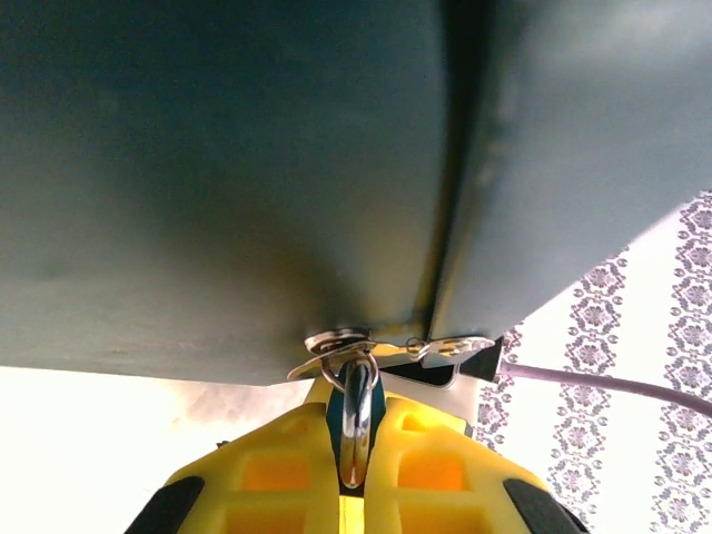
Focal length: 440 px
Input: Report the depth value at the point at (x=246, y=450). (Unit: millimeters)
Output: I'd say 72 millimeters.
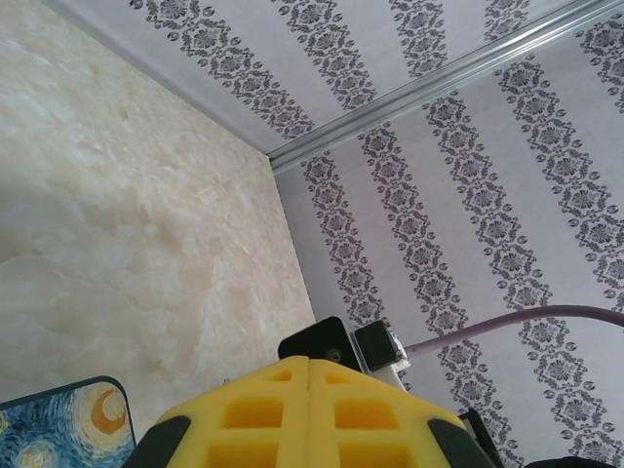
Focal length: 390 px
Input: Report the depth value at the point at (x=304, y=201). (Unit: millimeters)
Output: I'd say 804 millimeters.
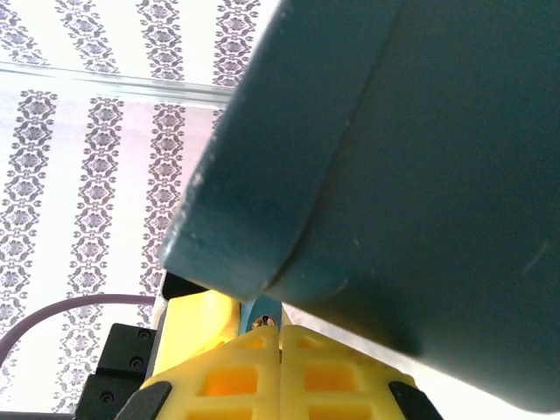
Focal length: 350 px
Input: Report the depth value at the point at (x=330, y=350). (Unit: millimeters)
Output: I'd say 75 millimeters.
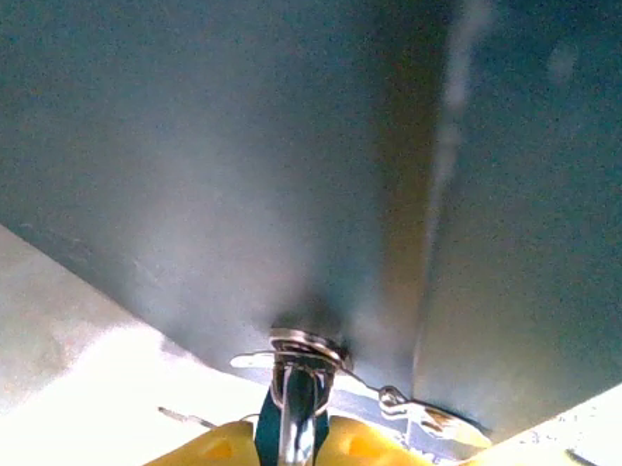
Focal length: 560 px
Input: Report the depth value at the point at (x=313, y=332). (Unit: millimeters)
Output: I'd say 81 millimeters.
